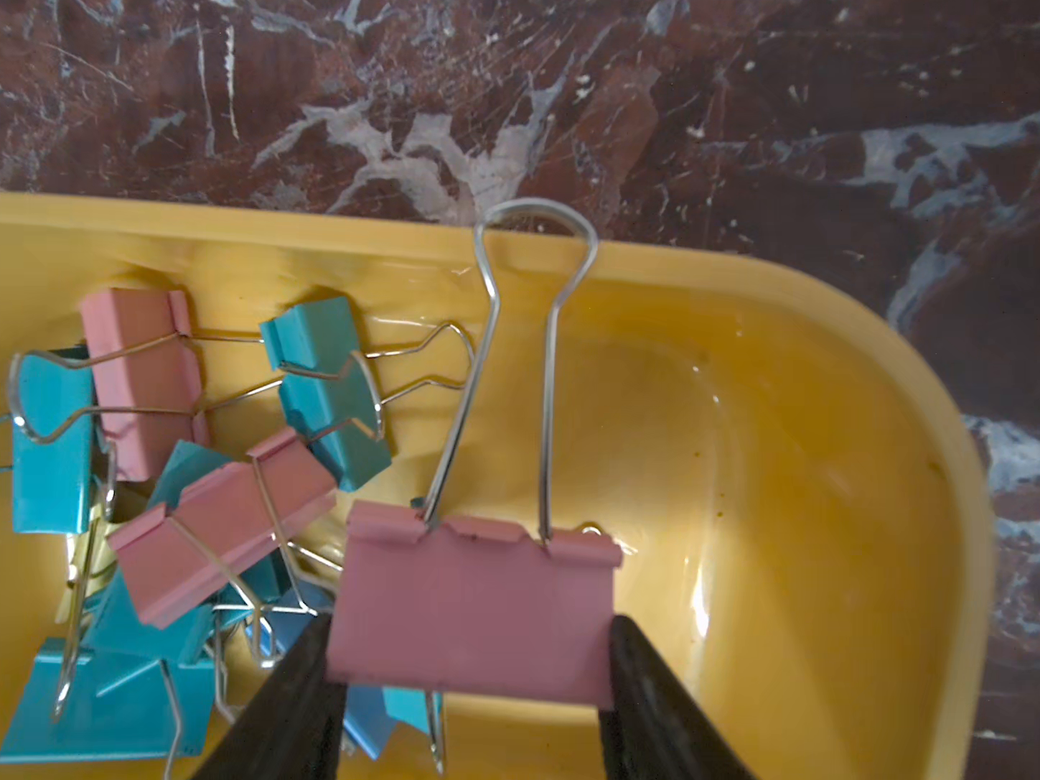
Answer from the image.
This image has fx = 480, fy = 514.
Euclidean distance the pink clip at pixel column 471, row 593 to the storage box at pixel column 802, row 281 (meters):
0.074
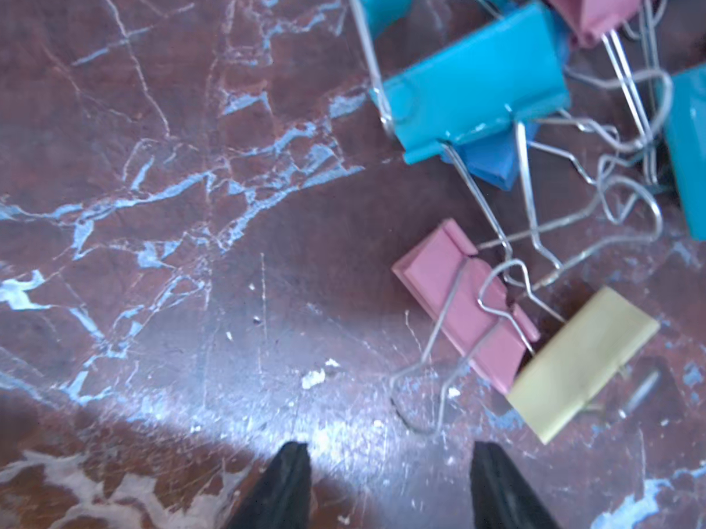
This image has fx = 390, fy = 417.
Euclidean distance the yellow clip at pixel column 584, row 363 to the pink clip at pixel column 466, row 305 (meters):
0.042
